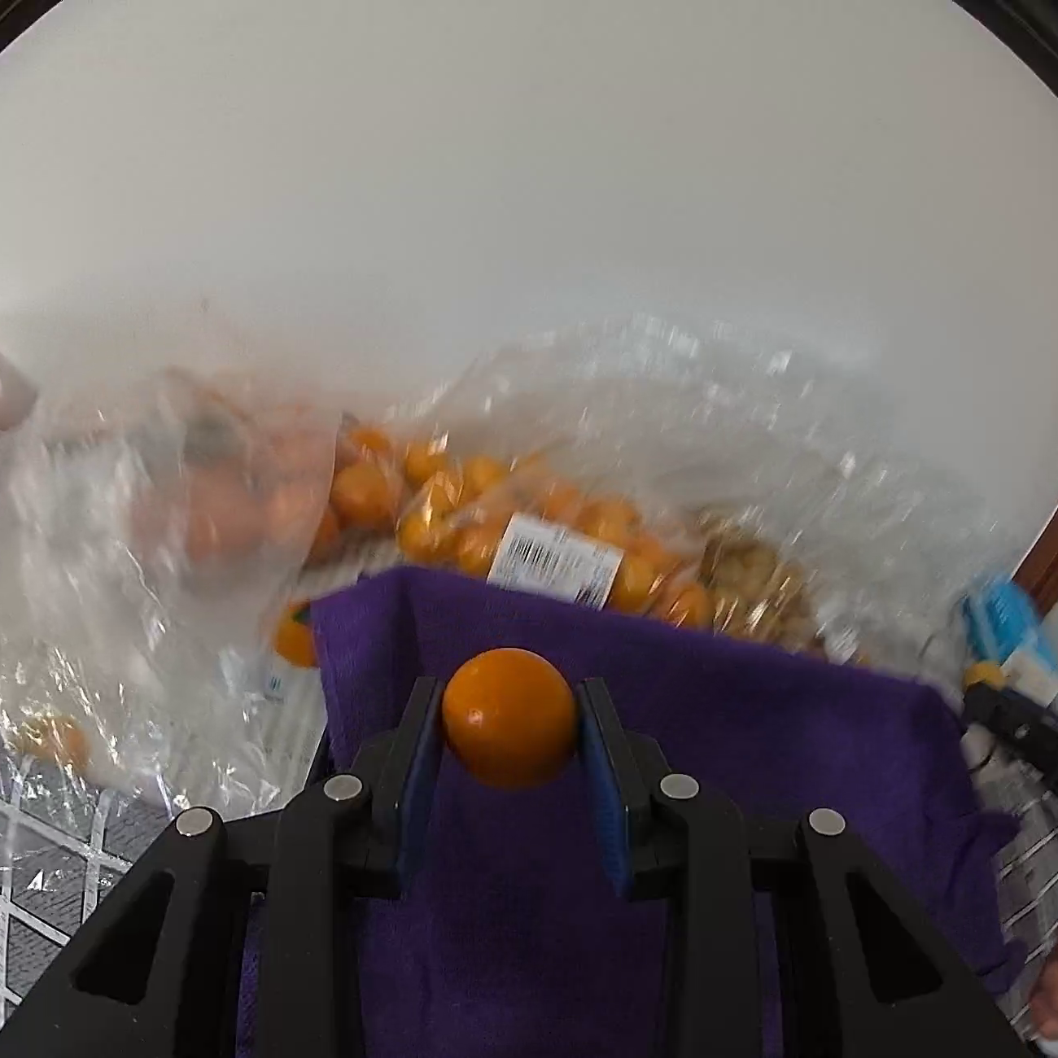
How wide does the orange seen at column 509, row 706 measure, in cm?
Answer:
roughly 3 cm
